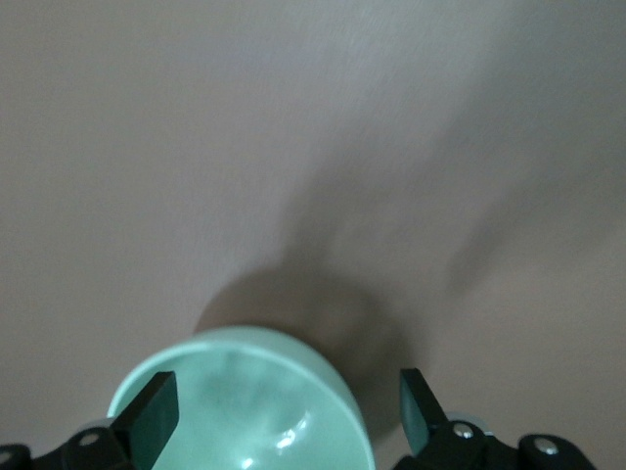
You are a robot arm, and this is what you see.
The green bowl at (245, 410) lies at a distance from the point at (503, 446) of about 16 cm.
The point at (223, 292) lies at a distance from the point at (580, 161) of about 20 cm.
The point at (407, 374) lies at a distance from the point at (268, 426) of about 12 cm.
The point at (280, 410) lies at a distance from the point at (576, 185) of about 20 cm.
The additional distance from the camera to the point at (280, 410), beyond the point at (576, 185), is 4 cm.
